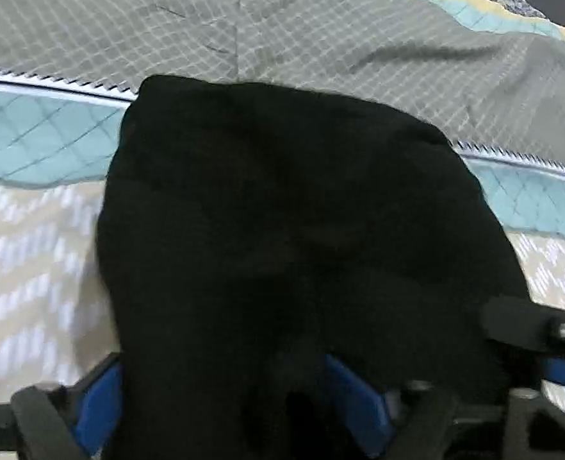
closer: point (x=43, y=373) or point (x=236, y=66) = point (x=43, y=373)
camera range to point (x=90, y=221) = 10.4 inches
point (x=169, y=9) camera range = 15.1 inches
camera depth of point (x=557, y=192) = 18.2 inches
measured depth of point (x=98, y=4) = 14.1 inches
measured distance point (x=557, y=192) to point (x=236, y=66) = 14.3 inches
